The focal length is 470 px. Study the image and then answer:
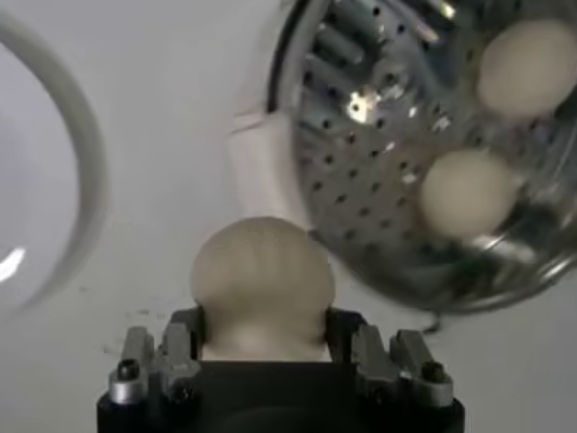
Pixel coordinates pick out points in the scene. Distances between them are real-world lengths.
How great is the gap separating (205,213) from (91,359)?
0.216m

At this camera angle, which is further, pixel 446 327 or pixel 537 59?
pixel 446 327

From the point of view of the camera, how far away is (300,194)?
32.3 cm

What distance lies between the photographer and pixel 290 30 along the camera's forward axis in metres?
0.344

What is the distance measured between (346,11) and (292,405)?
0.302m

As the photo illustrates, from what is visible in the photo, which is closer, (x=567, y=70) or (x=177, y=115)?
(x=567, y=70)

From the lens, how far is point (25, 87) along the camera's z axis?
0.416m

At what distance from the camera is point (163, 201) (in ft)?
1.621

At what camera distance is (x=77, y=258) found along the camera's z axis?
1.589 feet

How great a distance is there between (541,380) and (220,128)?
59.6 cm

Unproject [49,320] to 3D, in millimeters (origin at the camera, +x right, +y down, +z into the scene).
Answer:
(-266, 115, 492)

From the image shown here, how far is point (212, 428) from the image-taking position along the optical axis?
13.5 centimetres

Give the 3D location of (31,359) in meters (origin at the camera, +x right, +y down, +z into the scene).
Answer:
(-0.290, 0.162, 0.498)

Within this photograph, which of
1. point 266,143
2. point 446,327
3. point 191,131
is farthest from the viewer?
point 446,327

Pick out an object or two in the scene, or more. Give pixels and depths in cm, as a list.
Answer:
- steamer (378, 118): 38.7 cm

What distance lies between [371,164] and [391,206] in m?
0.042

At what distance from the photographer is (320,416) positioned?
144 mm

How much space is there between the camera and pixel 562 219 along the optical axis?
40.3cm
